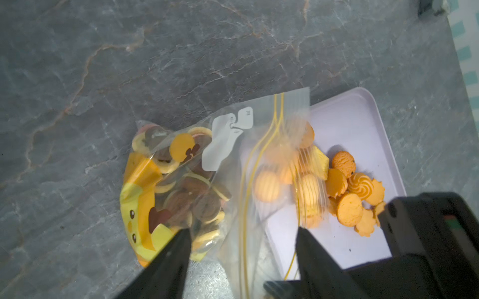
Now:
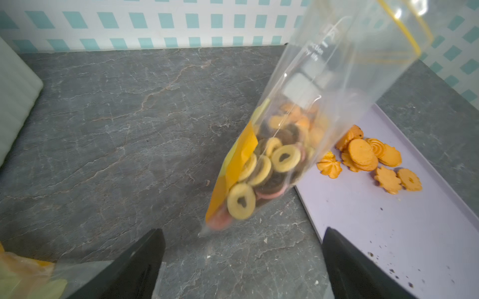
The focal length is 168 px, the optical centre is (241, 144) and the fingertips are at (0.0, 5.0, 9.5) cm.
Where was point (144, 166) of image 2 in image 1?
[70, 270]
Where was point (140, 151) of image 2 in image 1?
[55, 248]
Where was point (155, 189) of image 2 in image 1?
[98, 296]
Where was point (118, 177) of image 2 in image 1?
[33, 295]
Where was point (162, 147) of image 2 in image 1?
[91, 232]
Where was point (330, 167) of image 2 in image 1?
[313, 220]
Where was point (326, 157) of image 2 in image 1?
[311, 211]
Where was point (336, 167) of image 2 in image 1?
[318, 219]
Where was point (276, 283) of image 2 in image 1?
out of view
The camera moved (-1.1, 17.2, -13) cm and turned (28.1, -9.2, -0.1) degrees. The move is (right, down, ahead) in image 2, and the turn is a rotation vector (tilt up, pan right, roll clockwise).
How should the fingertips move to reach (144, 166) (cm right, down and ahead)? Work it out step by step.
Match in image 1: (70, 270)
Lens distortion: small
Corrected for the turn = (70, 270) rotated by (-28.1, 9.2, 0.1) degrees = (21, 435)
Parallax in y = 435 - 166 = 269 px
Pixels from centre = 435 - 144 = 291 px
Depth = (focal length * move down - pixels from centre * move ahead) / parallax = (168 * 17.2 - 291 * (-13)) / 269 = (2889.6 - (-3783)) / 269 = 6672.6 / 269 = 24.8 cm
Right of the camera: about -14.4 cm
Down from the camera: about 3.1 cm
Offset = (right, down, depth) - fingertips = (-14.4, 3.1, 24.8) - (0.0, 5.0, 9.5) = (-14.4, -1.9, 15.3) cm
Between the fingers? no
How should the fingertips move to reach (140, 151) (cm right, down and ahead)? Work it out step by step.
Match in image 1: (55, 248)
Lens distortion: small
Corrected for the turn = (55, 248) rotated by (-28.1, 9.2, 0.1) degrees = (25, 381)
Parallax in y = 381 - 151 = 230 px
Pixels from centre = 381 - 144 = 237 px
Depth = (focal length * move down - pixels from centre * move ahead) / parallax = (168 * 17.2 - 237 * (-13)) / 230 = (2889.6 - (-3081)) / 230 = 5970.6 / 230 = 26.0 cm
Right of the camera = (x - centre x) * depth / focal length = (140 - 241) * 26.0 / 168 = -15.6 cm
Down from the camera = (y - centre y) * depth / focal length = (151 - 144) * 26.0 / 168 = 1.1 cm
Offset = (right, down, depth) - fingertips = (-15.6, 1.1, 26.0) - (0.0, 5.0, 9.5) = (-15.6, -3.9, 16.5) cm
Between the fingers? no
